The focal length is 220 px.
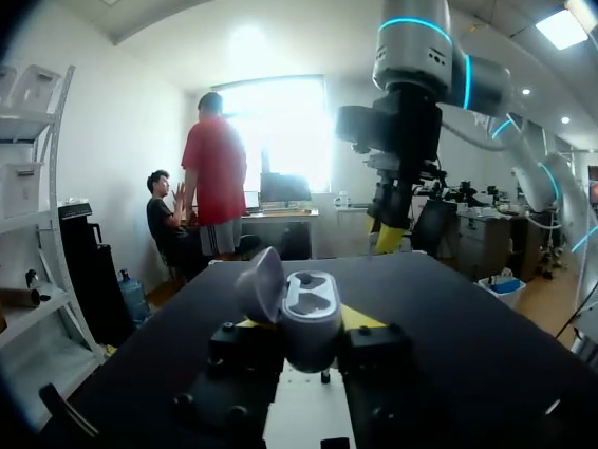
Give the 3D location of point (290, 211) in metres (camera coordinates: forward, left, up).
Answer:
(2.275, 0.092, 0.130)

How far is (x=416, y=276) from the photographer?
46.9 centimetres

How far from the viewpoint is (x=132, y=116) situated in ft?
5.321

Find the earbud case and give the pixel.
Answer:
(305,318)

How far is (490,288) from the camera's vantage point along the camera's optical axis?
3.443 feet

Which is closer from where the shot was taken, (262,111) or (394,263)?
(394,263)

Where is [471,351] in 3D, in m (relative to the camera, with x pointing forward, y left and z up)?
(0.193, -0.228, -0.172)

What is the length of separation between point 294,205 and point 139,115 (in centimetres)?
211.3

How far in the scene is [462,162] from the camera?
8.189ft

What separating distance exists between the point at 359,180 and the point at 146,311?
107.12 inches

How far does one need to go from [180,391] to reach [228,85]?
11.202 feet

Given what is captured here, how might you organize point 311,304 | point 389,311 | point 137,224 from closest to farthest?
point 311,304, point 389,311, point 137,224

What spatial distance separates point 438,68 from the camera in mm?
154

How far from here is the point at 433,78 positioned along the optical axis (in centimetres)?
16.0

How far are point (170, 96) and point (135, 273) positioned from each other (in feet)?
7.201

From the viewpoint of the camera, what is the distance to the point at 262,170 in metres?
2.789

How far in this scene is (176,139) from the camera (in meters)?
2.505

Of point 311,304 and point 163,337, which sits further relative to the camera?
point 163,337
